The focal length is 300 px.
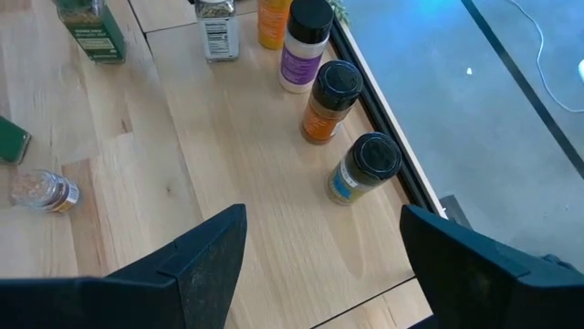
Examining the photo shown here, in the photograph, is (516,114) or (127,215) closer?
(127,215)

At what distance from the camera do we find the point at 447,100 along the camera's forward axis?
147.4 centimetres

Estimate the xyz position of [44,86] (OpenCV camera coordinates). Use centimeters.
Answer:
(-33.1, -10.4, 38.4)

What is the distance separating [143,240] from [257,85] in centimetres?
23.2

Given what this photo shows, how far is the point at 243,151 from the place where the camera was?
348mm

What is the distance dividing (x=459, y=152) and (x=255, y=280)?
1.353 metres

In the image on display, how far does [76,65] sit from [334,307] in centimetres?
45.4

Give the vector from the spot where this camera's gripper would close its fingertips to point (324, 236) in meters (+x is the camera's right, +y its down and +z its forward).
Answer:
(0.020, 0.059, 0.219)

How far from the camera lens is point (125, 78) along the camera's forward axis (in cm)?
40.5

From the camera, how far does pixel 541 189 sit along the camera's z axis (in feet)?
4.503

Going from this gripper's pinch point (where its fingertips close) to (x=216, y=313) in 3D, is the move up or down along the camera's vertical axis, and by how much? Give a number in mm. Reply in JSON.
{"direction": "down", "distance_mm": 21}

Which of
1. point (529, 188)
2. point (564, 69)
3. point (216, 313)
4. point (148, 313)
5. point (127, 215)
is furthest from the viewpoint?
point (564, 69)

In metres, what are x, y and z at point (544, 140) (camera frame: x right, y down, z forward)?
(1.247, -0.130, 1.478)

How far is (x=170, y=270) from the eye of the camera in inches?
2.39

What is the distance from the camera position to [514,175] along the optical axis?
4.515ft

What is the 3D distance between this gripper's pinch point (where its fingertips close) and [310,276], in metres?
0.225

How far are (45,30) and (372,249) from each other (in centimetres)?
52.8

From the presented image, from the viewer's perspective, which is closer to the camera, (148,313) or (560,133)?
(148,313)

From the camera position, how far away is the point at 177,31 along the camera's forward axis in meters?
0.390

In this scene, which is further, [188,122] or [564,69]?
[564,69]

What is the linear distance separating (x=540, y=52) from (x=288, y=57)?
203.9 cm

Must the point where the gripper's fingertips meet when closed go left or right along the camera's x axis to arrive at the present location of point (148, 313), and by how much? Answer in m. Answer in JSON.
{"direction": "left", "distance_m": 0.035}

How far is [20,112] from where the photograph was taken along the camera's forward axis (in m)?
0.368

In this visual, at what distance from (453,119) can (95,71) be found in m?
1.474

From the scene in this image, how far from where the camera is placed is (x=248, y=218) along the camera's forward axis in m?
0.323

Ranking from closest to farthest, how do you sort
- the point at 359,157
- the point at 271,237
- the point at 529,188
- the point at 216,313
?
the point at 216,313, the point at 359,157, the point at 271,237, the point at 529,188

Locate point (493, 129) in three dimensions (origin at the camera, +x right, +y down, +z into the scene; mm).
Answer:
(971, -182, 1454)
